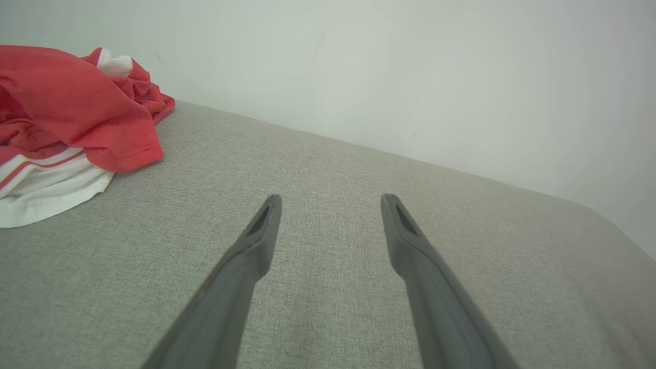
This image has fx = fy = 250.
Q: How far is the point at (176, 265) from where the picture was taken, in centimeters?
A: It's about 18.0 centimeters away.
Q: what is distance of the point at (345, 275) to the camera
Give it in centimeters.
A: Close to 20.7 centimeters.
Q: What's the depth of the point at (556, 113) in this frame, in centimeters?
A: Somewhere near 55.3 centimeters.
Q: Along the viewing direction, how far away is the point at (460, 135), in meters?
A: Close to 0.589 meters.
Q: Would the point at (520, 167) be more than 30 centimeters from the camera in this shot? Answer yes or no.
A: Yes.
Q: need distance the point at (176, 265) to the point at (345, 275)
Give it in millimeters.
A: The distance is about 131 millimeters.
